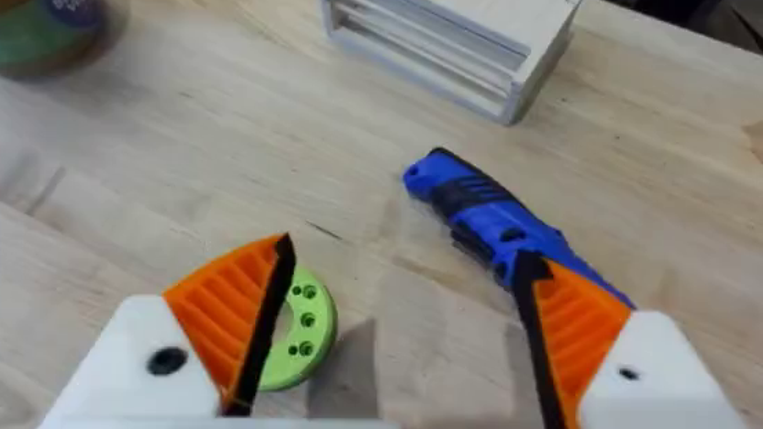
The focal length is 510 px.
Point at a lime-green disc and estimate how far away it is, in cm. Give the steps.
Position in the image: (300, 351)
Edge pixels: (287, 388), (321, 284)
Size in the image = √((321 − 287)² + (388 − 284)²) = 109 px
Real size ≈ 7.0 cm
Distance from the camera = focal length × real size / size in the image = 510 × 7.0 / 109 = 32.8 cm
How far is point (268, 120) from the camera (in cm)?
41.9
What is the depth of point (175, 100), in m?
0.43
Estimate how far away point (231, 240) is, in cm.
37.9
